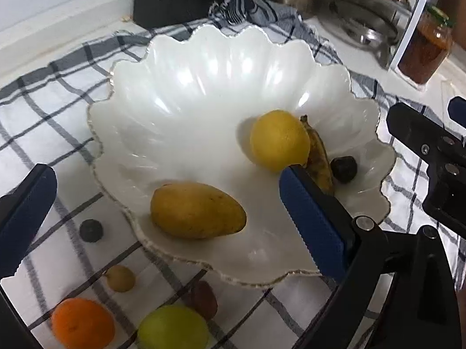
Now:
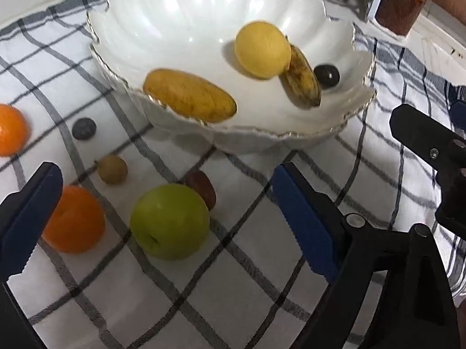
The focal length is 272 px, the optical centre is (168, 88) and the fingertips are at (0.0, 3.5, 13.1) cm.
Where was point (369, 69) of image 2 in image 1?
[389, 172]
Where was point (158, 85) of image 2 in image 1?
[165, 213]
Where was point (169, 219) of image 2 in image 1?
[170, 341]
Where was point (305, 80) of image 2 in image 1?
[321, 181]
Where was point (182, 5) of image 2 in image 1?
[195, 76]
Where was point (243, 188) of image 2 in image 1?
[244, 294]
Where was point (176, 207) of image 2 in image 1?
[176, 330]
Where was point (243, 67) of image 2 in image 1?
[257, 160]
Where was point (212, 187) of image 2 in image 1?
[214, 296]
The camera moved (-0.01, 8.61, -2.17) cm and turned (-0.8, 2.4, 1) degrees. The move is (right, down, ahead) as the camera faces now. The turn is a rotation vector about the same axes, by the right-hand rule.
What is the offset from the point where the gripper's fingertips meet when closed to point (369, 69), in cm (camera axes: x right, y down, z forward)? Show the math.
In image 1: (389, 172)
Lens distortion: too large to triangulate
Depth ≈ 20.4 cm
Right of the camera ≈ 19.0 cm
Down from the camera ≈ -1.8 cm
Offset = (right, down, depth) − fingertips = (19.0, -1.8, 20.4) − (0.0, 3.5, 13.1) = (19.0, -5.3, 7.3) cm
If I closed now, would that point be between the fingertips? no
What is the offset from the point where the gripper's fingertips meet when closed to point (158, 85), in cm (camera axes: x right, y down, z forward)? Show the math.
In image 1: (165, 213)
Lens distortion: significant, but it mostly cancels in the depth
Without the rotation = (165, 213) rotated by (0.8, -2.4, -1) degrees = (156, 209)
Shift in y = 209 − 85 = 124 px
Pixels from centre = 209 − 88 = 121 px
Depth = (focal length × move down − pixels from centre × move ahead) ÷ shift = (272 × 8.61 − 121 × (-2.17)) ÷ 124 = (2341.92 − (-262.57)) ÷ 124 = 2604.49 ÷ 124 = 21.0 cm
Right of the camera = (x − centre x) × depth ÷ focal length = (158 − 168) × 21.0 ÷ 272 = -0.8 cm
Down from the camera = (y − centre y) × depth ÷ focal length = (85 − 88) × 21.0 ÷ 272 = -0.2 cm
Offset = (right, down, depth) − fingertips = (-0.8, -0.2, 21.0) − (0.0, 3.5, 13.1) = (-0.8, -3.7, 7.9) cm
If I closed now, would that point be between the fingertips? no
